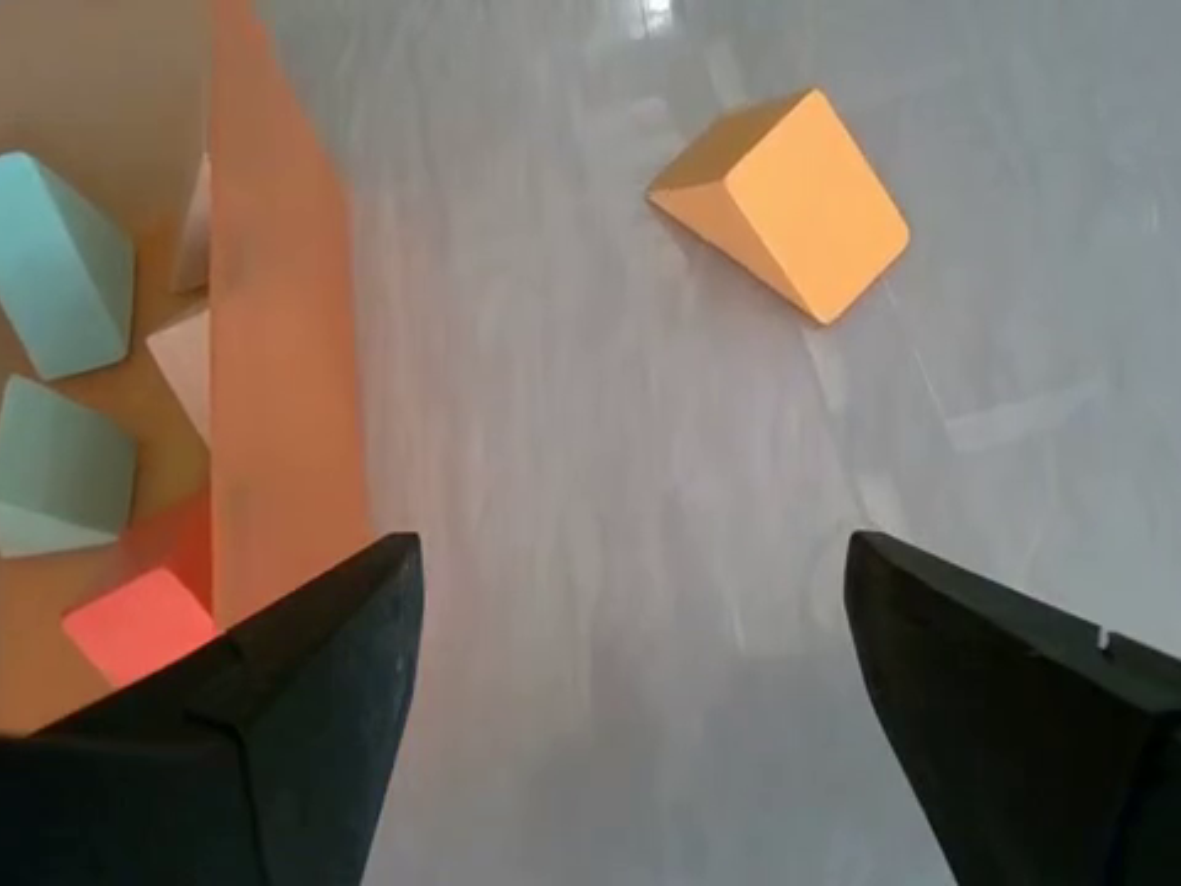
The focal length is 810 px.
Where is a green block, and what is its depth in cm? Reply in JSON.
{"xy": [62, 466], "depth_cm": 18.7}
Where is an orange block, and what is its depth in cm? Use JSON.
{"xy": [773, 188], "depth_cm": 16.8}
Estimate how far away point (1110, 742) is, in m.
0.06
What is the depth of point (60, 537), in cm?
19.4
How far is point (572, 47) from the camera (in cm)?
22.8
